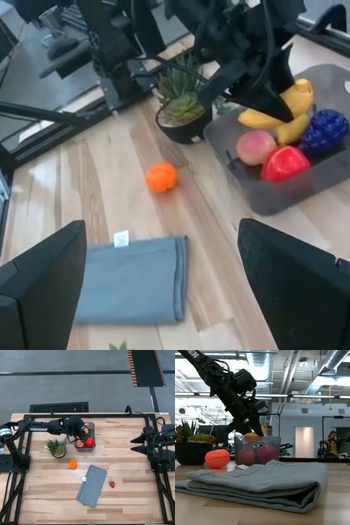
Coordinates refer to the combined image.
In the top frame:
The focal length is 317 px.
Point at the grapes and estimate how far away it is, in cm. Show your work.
Pixel: (323, 131)
Edge pixels: (314, 155), (337, 111)
Span in pixels = sqrt((337 - 314)^2 + (155 - 111)^2) = 50 px
Real span: about 6.1 cm
Depth = focal length * real span / span in pixels = 317 * 6.1 / 50 = 38.7 cm
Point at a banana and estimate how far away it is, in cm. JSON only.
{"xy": [296, 97], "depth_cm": 36.5}
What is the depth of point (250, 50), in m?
0.36
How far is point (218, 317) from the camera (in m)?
0.35
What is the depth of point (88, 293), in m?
0.44
